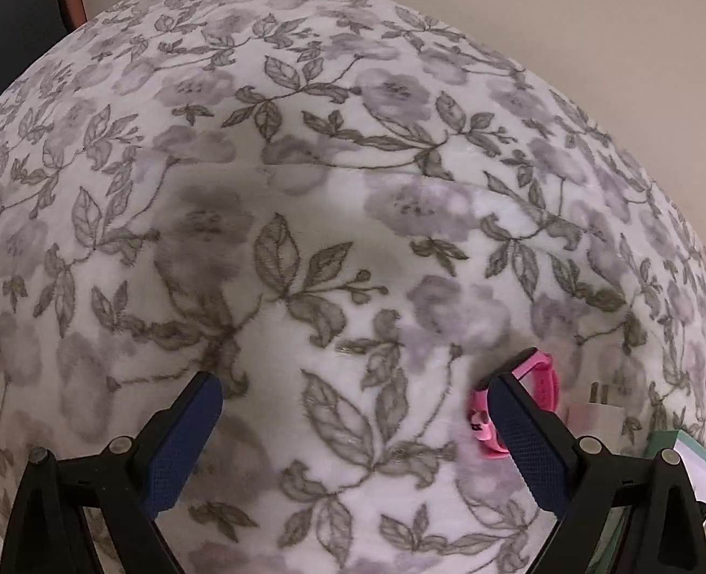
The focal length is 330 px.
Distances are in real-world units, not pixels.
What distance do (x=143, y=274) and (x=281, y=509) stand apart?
0.150 meters

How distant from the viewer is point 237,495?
0.453 feet

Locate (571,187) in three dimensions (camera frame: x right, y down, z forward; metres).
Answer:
(0.192, -0.087, 0.237)

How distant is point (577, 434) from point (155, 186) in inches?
12.10

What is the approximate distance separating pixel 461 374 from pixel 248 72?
11.02 inches

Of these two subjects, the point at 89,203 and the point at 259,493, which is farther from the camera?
the point at 89,203

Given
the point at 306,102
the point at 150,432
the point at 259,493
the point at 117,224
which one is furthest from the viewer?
the point at 306,102

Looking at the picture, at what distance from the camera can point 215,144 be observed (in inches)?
7.91

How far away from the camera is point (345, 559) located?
134 millimetres

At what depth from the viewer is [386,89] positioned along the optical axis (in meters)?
0.241

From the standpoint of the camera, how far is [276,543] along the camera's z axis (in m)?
0.132

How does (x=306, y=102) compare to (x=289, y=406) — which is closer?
(x=289, y=406)

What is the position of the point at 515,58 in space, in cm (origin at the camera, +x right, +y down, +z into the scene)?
(19.8, -27.8, 30.0)

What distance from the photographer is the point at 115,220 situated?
0.568ft

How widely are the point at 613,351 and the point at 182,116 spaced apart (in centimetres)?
37.6

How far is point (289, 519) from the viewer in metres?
0.138

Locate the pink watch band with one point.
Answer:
[538, 387]

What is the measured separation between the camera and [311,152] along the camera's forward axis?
0.208 meters
